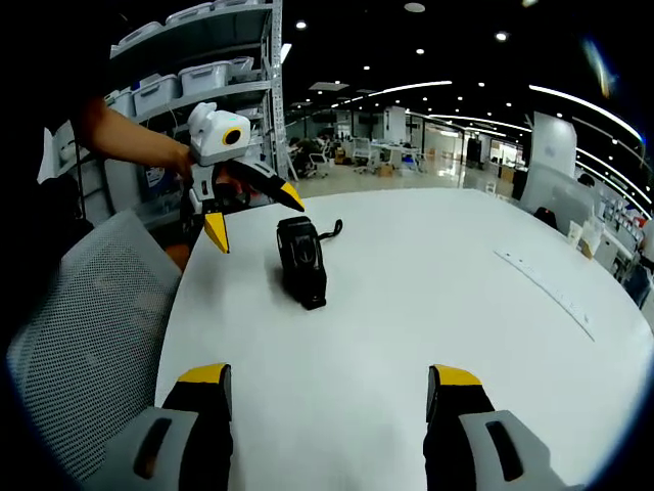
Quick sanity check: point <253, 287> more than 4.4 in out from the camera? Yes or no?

yes

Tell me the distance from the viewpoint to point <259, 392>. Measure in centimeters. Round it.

15

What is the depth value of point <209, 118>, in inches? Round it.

8

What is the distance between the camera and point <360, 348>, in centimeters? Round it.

20

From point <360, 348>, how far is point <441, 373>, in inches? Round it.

4

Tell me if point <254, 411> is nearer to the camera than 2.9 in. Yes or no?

no

